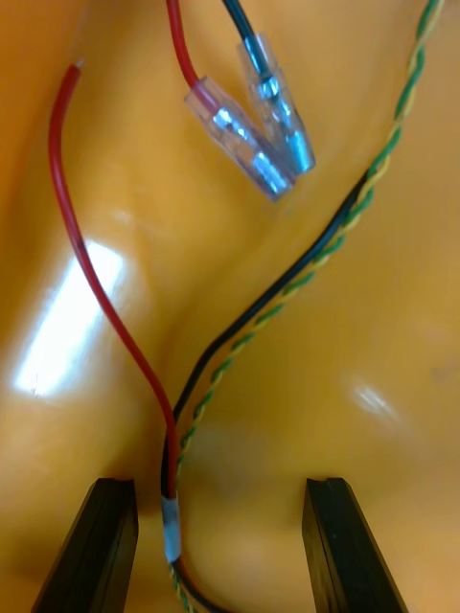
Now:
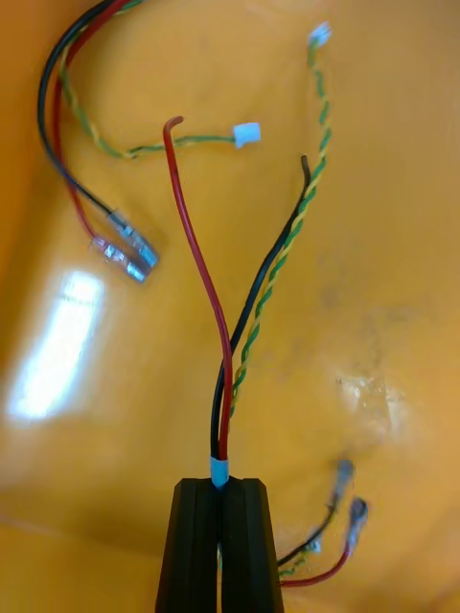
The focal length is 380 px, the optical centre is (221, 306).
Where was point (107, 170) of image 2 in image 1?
out of view
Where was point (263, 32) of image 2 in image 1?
out of view
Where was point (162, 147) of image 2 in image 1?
out of view
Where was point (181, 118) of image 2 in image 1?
out of view
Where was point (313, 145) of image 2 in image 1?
out of view
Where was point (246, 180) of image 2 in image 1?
out of view
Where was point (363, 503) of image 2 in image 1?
out of view
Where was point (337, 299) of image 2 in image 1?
out of view
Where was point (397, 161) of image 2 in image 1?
out of view
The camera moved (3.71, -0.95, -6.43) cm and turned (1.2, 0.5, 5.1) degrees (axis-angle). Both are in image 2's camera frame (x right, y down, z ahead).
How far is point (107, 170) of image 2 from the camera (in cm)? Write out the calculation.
In image 1: out of view, so can't triangulate
Depth by eye: about 12.2 cm
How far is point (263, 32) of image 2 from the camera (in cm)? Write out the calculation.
In image 1: out of view, so can't triangulate
Depth by eye: about 10.9 cm
